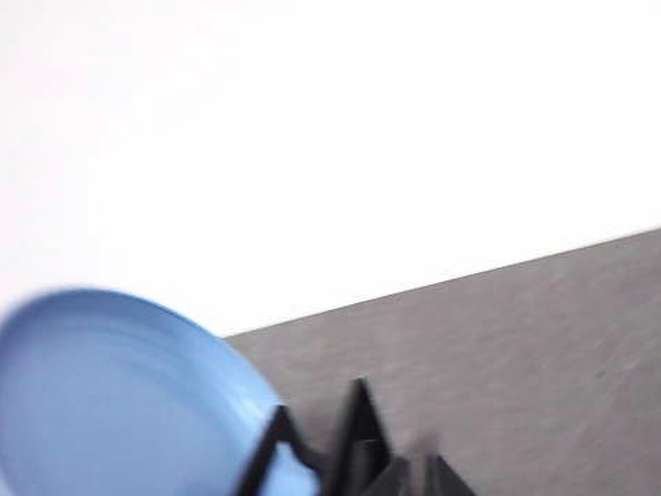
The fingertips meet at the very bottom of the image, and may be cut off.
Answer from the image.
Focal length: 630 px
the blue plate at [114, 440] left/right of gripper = left
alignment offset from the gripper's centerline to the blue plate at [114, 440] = 16.2 cm to the left, then 11.0 cm down
